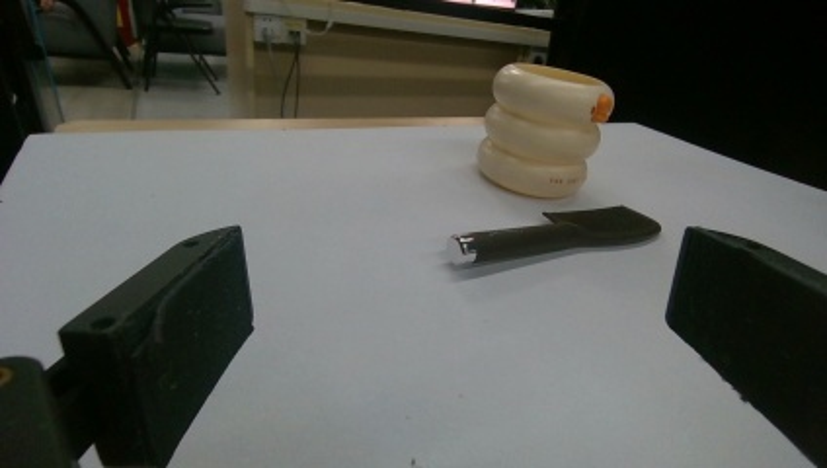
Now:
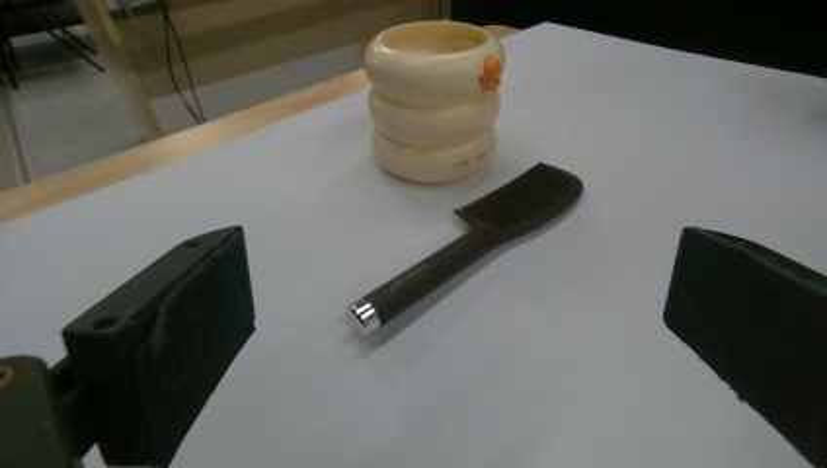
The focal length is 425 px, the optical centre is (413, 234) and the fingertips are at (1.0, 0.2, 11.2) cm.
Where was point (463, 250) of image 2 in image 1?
[553, 232]
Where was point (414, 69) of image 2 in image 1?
[538, 87]
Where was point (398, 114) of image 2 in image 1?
[512, 125]
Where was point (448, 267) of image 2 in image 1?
[538, 241]
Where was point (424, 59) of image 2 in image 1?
[548, 82]
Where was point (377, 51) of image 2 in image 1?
[507, 74]
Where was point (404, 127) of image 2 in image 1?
[515, 136]
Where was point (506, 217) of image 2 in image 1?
[590, 226]
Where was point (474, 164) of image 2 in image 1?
[565, 186]
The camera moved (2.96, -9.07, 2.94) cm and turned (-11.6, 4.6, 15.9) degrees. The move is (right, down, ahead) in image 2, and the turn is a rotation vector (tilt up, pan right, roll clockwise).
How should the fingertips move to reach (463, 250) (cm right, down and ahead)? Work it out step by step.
Match in image 1: (553, 232)
Lens distortion: small
With the camera's turn undone = (553, 232) rotated by (11.6, -4.6, -15.9) degrees = (502, 112)
Parallax in y = 112 − 250 = -138 px
Pixels from centre = 112 − 234 = -122 px
Depth = (focal length × move down − pixels from centre × move ahead) ÷ parallax = (425 × (-9.07) − (-122) × 2.94) ÷ (-138) = (-3854.75 − (-358.68)) ÷ (-138) = -3496.07 ÷ (-138) = 25.3 cm
Right of the camera = (x − centre x) × depth ÷ focal length = (463 − 413) × 25.3 ÷ 425 = 3.0 cm
Down from the camera = (y − centre y) × depth ÷ focal length = (250 − 234) × 25.3 ÷ 425 = 1.0 cm
Offset = (right, down, depth) − fingertips = (3.0, 1.0, 25.3) − (1.0, 0.2, 11.2) = (2.0, 0.8, 14.1) cm
Between the fingers? no
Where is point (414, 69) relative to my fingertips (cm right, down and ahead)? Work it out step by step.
Match in image 1: (538, 87)
Lens distortion: small
With the camera's turn undone = (538, 87) rotated by (11.6, -4.6, -15.9) degrees = (452, -41)
Parallax in y = -41 − 69 = -110 px
Pixels from centre = -41 − 234 = -275 px
Depth = (focal length × move down − pixels from centre × move ahead) ÷ parallax = (425 × (-9.07) − (-275) × 2.94) ÷ (-110) = (-3854.75 − (-808.5)) ÷ (-110) = -3046.25 ÷ (-110) = 27.7 cm
Right of the camera = (x − centre x) × depth ÷ focal length = (414 − 413) × 27.7 ÷ 425 = 0.1 cm
Down from the camera = (y − centre y) × depth ÷ focal length = (69 − 234) × 27.7 ÷ 425 = -10.8 cm
Offset = (right, down, depth) − fingertips = (0.1, -10.8, 27.7) − (1.0, 0.2, 11.2) = (-0.9, -11.0, 16.5) cm
Between the fingers? no
